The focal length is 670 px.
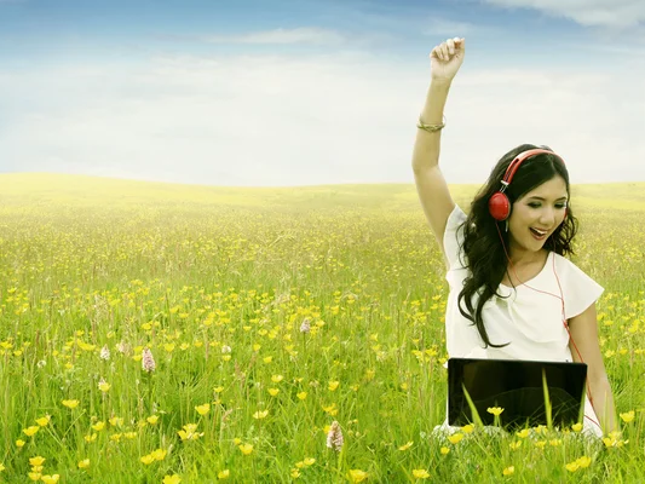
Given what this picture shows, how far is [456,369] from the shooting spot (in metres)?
2.76

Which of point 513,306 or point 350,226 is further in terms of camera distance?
point 350,226

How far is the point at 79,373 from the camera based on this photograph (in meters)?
4.43

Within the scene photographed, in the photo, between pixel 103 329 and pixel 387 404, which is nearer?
pixel 387 404

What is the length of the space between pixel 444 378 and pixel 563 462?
6.06 ft

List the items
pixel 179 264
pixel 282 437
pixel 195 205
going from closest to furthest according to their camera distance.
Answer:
pixel 282 437, pixel 179 264, pixel 195 205

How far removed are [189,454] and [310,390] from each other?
1062mm

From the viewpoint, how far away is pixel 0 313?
6180 mm

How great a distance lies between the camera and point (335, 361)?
15.3 ft

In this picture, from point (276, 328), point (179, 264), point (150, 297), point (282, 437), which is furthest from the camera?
point (179, 264)

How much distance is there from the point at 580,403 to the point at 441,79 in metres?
1.64

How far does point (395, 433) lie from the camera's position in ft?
11.1

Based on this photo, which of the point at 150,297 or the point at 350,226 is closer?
the point at 150,297

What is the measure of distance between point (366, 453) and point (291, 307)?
3313 millimetres

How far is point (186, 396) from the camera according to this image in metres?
4.10

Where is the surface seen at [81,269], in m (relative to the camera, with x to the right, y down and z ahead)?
(-3.49, 0.39, 9.78)

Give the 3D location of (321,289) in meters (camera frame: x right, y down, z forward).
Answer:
(-0.01, 0.51, 7.18)

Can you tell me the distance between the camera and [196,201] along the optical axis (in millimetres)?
43866

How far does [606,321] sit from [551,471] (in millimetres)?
3106

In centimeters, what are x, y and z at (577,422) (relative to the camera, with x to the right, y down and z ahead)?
(109, 77, 287)

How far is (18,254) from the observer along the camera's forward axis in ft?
34.8

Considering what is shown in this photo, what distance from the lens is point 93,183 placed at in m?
57.5

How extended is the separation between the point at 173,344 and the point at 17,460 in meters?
1.25
